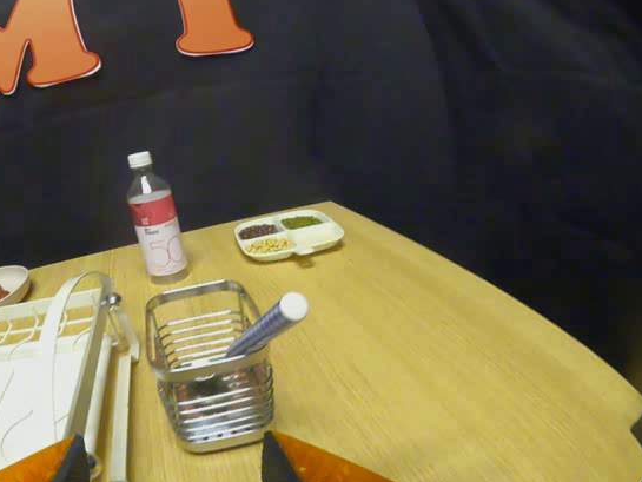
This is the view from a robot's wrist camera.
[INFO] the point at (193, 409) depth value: 18.7 centimeters
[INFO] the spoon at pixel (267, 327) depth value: 14.9 centimeters
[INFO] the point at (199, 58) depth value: 62.6 centimeters
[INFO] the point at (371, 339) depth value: 33.2 centimeters
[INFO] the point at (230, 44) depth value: 64.0 centimeters
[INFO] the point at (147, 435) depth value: 21.5 centimeters
